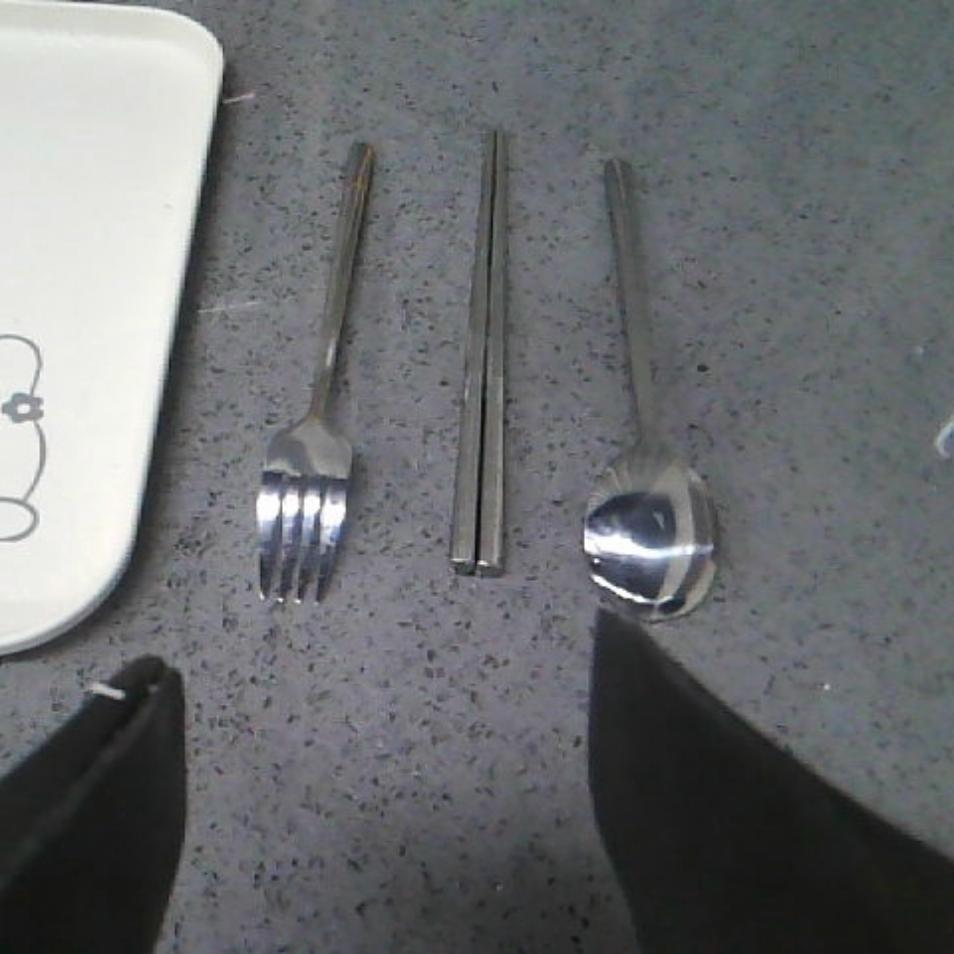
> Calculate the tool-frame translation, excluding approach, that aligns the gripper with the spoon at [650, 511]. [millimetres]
73 millimeters right / 40 millimeters down
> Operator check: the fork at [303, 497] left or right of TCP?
Left
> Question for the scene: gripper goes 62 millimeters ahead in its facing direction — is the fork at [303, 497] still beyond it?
Yep
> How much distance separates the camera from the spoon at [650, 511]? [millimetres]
274 millimeters
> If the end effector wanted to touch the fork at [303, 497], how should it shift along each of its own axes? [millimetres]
24 millimeters left / 36 millimeters down / 152 millimeters forward
